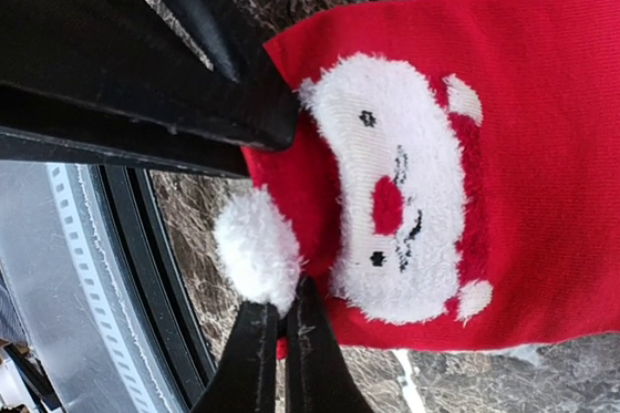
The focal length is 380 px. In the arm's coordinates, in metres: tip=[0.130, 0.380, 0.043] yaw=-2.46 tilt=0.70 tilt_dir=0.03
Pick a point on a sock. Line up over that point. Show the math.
Sock: pixel (455, 189)
Spot straight below the gripper: (348, 247)
Error right in the picture ≈ 0.030 m
Error up in the picture ≈ 0.024 m
Picture right, in the arm's axes = (cos(yaw), sin(yaw)) = (cos(-2.46), sin(-2.46)) = (-0.777, -0.630)
Picture up, in the arm's axes = (-sin(yaw), cos(yaw)) = (0.630, -0.777)
Move = error right · picture right + error up · picture up = 0.030 · (-0.777, -0.630) + 0.024 · (0.630, -0.777) = (-0.008, -0.038) m
Target = tip + move = (0.130, 0.380) + (-0.008, -0.038) = (0.122, 0.342) m
Distance to move = √((-0.008)² + (-0.038)²) = 0.039 m
Lined up already (within 0.02 m)? 0.039 ≥ 0.02, so no
